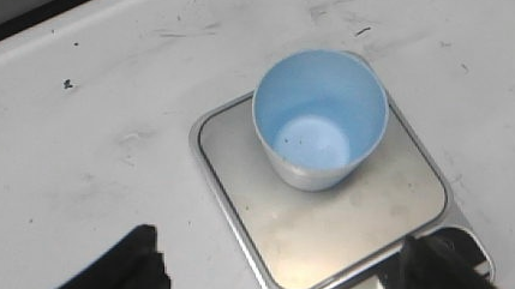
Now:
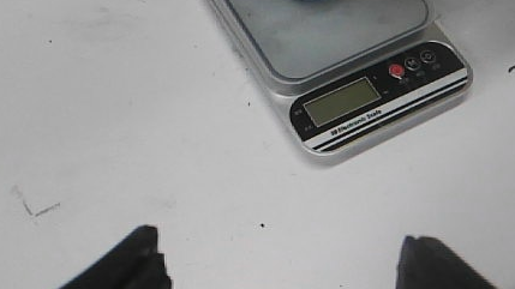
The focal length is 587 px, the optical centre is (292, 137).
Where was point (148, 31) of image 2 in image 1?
[137, 205]
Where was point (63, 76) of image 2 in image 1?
[45, 267]
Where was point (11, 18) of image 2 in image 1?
out of view
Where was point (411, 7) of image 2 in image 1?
[428, 193]
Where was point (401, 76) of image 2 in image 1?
hidden
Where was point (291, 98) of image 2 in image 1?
out of view
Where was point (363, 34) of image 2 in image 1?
[373, 230]
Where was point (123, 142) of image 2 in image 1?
out of view
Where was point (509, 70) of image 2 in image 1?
out of view
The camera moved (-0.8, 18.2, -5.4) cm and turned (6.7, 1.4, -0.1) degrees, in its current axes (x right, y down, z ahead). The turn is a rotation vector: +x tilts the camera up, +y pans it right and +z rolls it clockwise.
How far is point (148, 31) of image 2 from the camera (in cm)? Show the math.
Same point in image 1: (137, 205)
Lens distortion: small
Corrected for the turn = (137, 205) rotated by (-6.7, -1.4, 0.1) degrees = (118, 276)
Shift in y = 276 − 31 = 245 px
Pixels from centre = 276 − 137 = 139 px
Depth = (focal length × move down − pixels from centre × move ahead) ÷ shift = (587 × 18.2 − 139 × (-5.4)) ÷ 245 = (10683.4 − (-750.6)) ÷ 245 = 11434 ÷ 245 = 46.7 cm
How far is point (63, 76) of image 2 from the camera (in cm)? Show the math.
Same point in image 1: (45, 267)
Lens distortion: small
Corrected for the turn = (45, 267) rotated by (-6.7, -1.4, 0.1) degrees = (19, 343)
Shift in y = 343 − 76 = 267 px
Pixels from centre = 343 − 137 = 206 px
Depth = (focal length × move down − pixels from centre × move ahead) ÷ shift = (587 × 18.2 − 206 × (-5.4)) ÷ 267 = (10683.4 − (-1112.4)) ÷ 267 = 11795.8 ÷ 267 = 44.2 cm
